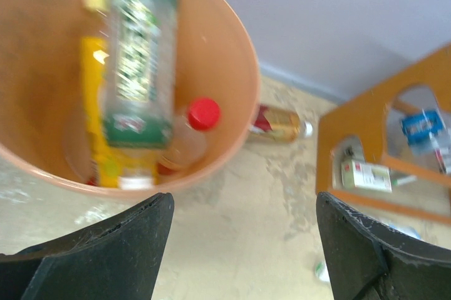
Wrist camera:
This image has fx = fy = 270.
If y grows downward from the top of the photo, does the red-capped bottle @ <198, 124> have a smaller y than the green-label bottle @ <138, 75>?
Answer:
no
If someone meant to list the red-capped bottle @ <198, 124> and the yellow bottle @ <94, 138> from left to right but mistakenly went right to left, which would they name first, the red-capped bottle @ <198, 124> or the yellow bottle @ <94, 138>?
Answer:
the red-capped bottle
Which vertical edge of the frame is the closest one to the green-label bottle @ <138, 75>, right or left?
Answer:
left
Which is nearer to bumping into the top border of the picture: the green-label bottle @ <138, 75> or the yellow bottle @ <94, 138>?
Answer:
the green-label bottle
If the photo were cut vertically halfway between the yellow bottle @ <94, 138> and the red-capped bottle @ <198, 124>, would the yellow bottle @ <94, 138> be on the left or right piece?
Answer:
left
